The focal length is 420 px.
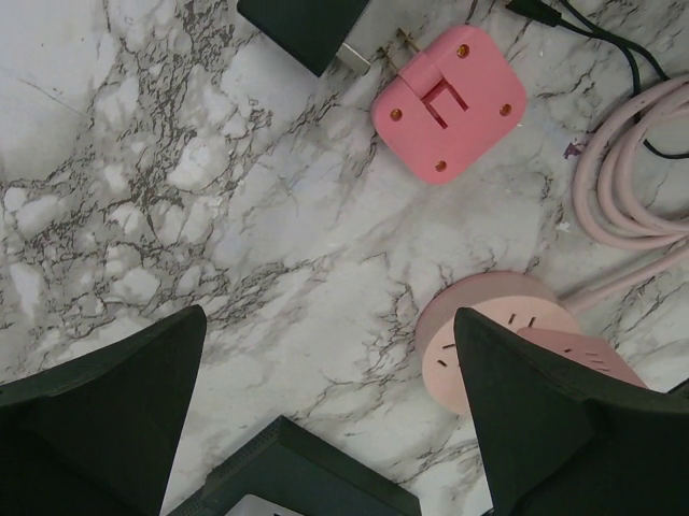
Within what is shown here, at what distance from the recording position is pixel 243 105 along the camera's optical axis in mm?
217

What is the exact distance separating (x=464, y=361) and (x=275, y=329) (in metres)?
0.171

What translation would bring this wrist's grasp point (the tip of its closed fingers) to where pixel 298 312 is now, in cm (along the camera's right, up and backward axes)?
(-2.6, -1.4, -12.9)

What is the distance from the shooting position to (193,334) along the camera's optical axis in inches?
5.43

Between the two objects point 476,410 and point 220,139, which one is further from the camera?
point 220,139

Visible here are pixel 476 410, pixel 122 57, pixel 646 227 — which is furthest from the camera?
pixel 646 227

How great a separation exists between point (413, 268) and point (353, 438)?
160 millimetres

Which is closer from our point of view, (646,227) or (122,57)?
(122,57)

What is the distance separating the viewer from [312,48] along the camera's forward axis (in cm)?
17.7

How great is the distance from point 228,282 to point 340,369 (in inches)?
4.00

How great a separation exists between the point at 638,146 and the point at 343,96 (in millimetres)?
154

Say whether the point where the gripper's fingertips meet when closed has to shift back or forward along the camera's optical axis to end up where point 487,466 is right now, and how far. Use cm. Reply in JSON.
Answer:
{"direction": "back", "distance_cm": 3.3}

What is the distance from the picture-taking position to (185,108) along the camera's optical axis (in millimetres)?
217

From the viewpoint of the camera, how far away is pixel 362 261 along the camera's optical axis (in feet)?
0.857

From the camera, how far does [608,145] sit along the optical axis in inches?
9.00

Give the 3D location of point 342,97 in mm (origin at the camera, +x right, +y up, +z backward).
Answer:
(-3, 85, -216)

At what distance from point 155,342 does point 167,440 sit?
30 mm

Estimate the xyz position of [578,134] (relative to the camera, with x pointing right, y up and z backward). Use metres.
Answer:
(0.125, 0.070, -0.227)

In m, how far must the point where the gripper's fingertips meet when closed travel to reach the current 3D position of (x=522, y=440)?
0.075

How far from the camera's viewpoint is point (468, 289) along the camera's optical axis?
25.6cm

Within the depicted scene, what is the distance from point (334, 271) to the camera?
264 mm

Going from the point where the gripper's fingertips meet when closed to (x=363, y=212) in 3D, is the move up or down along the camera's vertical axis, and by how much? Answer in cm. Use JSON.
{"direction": "up", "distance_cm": 4.8}

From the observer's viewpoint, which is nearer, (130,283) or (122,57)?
(122,57)

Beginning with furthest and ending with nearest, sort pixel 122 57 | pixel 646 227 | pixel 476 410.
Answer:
pixel 646 227, pixel 122 57, pixel 476 410

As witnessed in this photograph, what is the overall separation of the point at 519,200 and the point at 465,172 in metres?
0.038

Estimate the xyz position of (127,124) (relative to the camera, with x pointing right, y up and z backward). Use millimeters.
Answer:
(-116, 73, -220)

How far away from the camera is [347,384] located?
1.016 ft
